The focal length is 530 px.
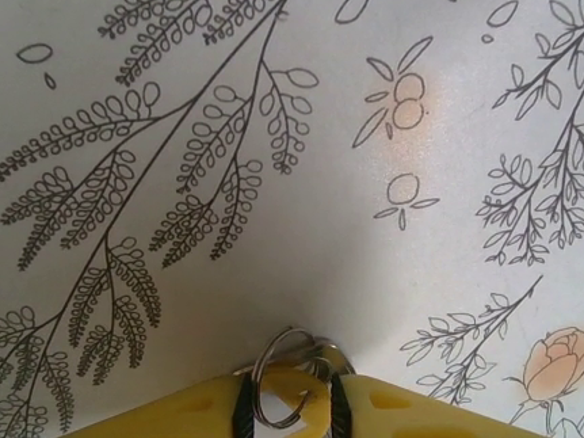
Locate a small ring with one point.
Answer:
(282, 332)

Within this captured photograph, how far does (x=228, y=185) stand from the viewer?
83 millimetres

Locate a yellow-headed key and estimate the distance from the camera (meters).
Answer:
(304,422), 0.105 meters

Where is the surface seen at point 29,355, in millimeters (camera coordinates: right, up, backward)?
(-45, -23, -89)

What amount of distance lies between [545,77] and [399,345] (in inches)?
2.14

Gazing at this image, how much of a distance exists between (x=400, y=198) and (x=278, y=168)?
0.86 inches

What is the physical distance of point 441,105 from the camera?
0.084 meters

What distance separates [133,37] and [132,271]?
0.037 m

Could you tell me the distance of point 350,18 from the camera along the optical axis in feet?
0.248

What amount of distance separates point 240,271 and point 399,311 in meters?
0.031

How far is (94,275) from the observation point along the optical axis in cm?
8.5

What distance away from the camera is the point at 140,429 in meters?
0.071

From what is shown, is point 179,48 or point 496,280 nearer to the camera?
point 179,48

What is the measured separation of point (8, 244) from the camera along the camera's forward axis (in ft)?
0.263

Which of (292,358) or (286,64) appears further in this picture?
(292,358)

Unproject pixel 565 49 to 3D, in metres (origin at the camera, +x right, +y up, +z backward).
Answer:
(0.044, 0.027, -0.084)

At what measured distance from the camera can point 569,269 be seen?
10.3cm

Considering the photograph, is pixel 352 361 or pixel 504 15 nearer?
pixel 504 15

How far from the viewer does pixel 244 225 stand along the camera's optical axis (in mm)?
86
